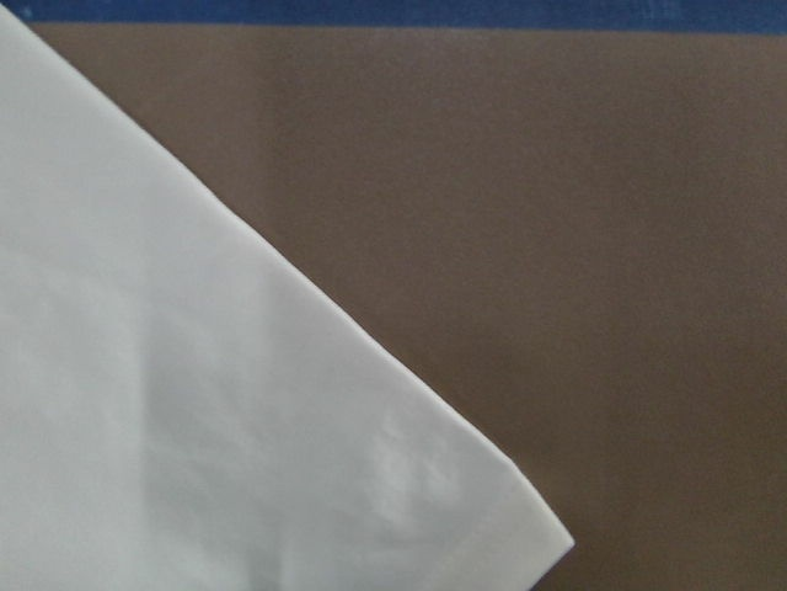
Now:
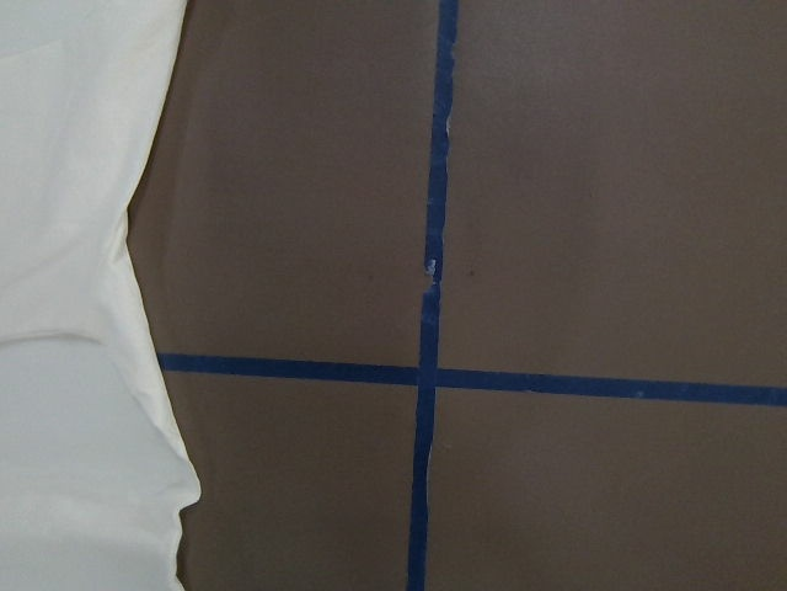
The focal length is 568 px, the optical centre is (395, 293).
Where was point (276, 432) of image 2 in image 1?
out of view
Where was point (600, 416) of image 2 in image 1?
out of view
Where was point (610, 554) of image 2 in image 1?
out of view
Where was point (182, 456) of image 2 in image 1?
out of view
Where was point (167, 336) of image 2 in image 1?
out of view
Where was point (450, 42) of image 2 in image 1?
out of view
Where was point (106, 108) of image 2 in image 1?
out of view
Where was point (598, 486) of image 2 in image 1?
out of view
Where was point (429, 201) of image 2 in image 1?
out of view
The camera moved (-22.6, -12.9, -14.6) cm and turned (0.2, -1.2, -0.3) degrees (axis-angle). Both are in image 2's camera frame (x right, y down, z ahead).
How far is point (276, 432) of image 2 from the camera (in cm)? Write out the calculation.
Match in image 1: out of view, so can't triangulate
Estimated depth ≈ 31.5 cm
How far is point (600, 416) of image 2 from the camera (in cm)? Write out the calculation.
Match in image 1: out of view, so can't triangulate
Estimated depth ≈ 30.3 cm
